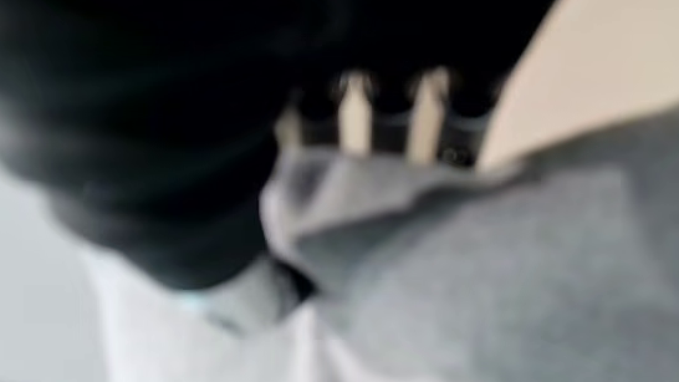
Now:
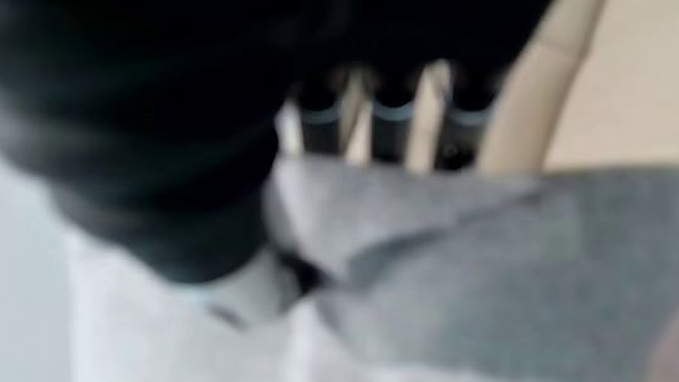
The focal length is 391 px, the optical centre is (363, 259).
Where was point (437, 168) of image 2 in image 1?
[437, 157]
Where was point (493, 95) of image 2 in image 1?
on the gripper
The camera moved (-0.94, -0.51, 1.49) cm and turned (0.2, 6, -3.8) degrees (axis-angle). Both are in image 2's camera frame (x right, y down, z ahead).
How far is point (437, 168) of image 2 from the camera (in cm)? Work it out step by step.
Match in image 1: (437, 157)
Lens distortion: small
Without the rotation = (437, 157) rotated by (-0.2, -6, 3.8) degrees = (402, 164)
Disparity in x = 402 − 437 = -35 px
Pixels from centre = 402 − 363 = 39 px
Depth = (focal length × move right − pixels from centre × move ahead) / disparity = (391 × (-0.94) − 39 × 1.49) / (-35) = (-367.54 − 58.11) / (-35) = -425.65 / (-35) = 12.2 cm
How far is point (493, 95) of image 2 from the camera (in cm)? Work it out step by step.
Match in image 1: it moves with the camera, so can't triangulate
Estimated depth ≈ 9.5 cm
